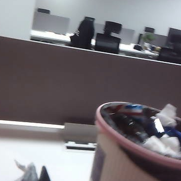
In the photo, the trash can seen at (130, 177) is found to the right of the gripper.
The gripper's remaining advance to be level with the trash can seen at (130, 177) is 23 centimeters.
